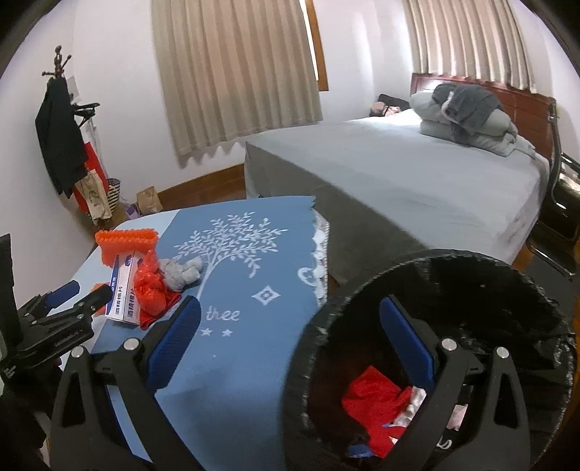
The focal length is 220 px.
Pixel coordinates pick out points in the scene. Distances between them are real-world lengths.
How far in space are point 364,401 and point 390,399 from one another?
1.55 inches

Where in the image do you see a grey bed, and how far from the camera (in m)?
[417,170], 0.617 m

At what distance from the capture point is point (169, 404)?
14.9 centimetres

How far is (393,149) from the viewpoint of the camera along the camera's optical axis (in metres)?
0.86

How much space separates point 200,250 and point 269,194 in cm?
112.6

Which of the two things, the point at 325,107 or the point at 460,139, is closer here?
the point at 460,139

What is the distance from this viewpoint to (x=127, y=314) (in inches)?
8.62

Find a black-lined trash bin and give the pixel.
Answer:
[471, 286]

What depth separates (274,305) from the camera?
0.815 feet

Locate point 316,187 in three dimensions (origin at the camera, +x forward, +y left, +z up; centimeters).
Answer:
(78.7, -9.2, 18.1)

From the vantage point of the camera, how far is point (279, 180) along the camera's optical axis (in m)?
1.16

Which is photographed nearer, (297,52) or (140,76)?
(140,76)

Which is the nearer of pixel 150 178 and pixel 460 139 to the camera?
pixel 460 139

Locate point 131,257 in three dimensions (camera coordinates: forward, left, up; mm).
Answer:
(250, 223, -28)

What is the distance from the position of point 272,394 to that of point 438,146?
1.24 m

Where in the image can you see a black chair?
(558,217)

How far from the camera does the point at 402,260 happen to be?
245 mm

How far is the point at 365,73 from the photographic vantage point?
2.12m

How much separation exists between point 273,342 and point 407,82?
302.6 cm

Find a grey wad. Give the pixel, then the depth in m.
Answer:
(180, 274), 0.273 m

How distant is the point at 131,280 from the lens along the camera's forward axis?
239mm
